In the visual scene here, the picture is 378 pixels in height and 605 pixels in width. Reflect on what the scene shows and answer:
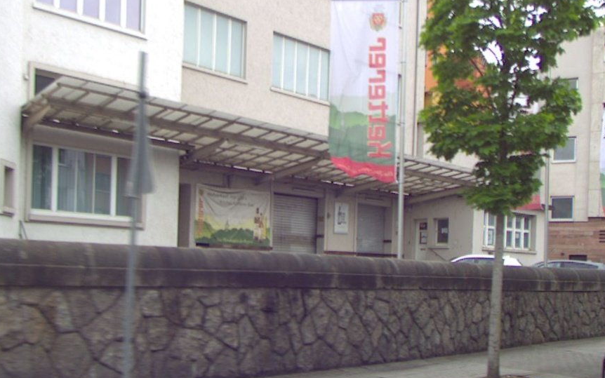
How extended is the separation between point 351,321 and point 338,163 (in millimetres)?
2800

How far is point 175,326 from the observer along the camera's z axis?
25.6ft

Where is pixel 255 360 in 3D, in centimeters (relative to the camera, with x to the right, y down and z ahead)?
(-60, 210, 870)

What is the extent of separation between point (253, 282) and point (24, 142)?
11688 millimetres

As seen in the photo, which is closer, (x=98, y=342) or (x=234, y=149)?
(x=98, y=342)

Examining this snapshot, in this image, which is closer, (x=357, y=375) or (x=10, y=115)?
(x=357, y=375)

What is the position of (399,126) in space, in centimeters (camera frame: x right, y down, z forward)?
(162, -100, 1231)

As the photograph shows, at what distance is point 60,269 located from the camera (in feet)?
22.4

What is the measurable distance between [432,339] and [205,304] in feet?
15.6

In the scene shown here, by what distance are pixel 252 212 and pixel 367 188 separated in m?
6.36

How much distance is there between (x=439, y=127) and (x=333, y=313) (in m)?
2.85

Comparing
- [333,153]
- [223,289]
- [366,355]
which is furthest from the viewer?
[333,153]

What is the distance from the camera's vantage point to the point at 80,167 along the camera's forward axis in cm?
1984

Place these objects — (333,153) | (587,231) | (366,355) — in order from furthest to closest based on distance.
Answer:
1. (587,231)
2. (333,153)
3. (366,355)

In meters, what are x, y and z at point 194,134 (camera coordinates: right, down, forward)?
(-3.30, -1.59, 21.33)

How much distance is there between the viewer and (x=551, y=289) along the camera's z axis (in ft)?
47.1

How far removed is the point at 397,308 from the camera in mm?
10806

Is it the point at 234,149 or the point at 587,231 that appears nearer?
the point at 234,149

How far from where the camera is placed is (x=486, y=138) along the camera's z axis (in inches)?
359

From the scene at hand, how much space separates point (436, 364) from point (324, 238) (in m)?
18.2

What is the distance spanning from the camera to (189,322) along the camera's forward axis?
7.98m

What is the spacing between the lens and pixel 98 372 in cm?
706

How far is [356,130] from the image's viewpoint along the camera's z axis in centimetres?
1241
